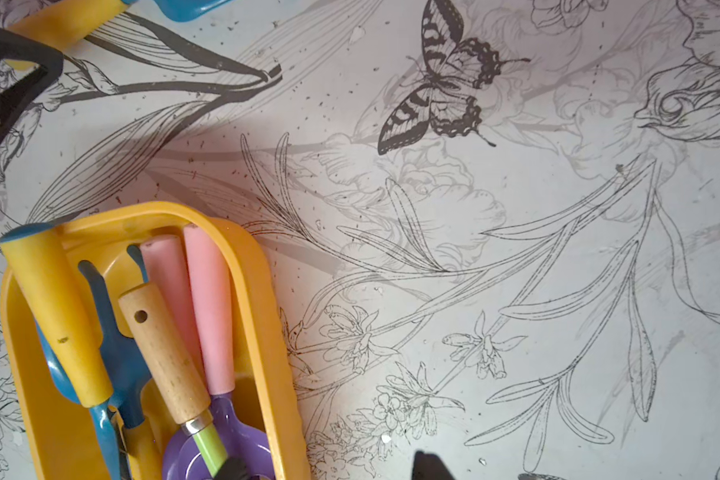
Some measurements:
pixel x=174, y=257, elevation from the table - 2.2 cm.
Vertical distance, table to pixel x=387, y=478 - 0.0 cm.
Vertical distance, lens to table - 24.8 cm.
